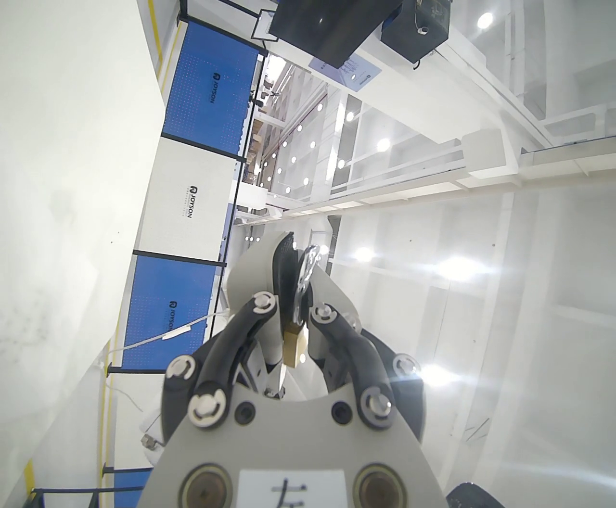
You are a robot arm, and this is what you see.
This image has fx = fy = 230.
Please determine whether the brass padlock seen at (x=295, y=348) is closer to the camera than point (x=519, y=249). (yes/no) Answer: yes
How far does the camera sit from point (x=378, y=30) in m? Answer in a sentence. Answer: The range from the camera to point (x=378, y=30) is 2.77 m.
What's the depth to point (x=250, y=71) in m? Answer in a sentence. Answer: Point (x=250, y=71) is at a depth of 2.85 m.
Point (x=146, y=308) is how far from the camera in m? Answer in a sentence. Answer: Relative to the camera, point (x=146, y=308) sits at a depth of 2.82 m.
